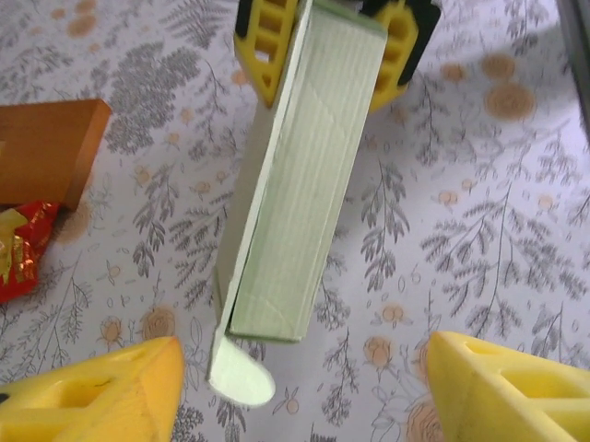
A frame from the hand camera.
Query: Shifting the gripper to the camera's right: is that moving closer to the wooden block seen at (x=50, y=142)?
Result: no
Query: To blur out the red snack packet seen at (x=25, y=225) for privacy, which half of the image can stay sharp, left or right?
Result: right
Query: If a printer prints this photo starting from its top edge, which of the red snack packet seen at (x=25, y=225) or the wooden block seen at (x=50, y=142) gets printed first?
Result: the wooden block
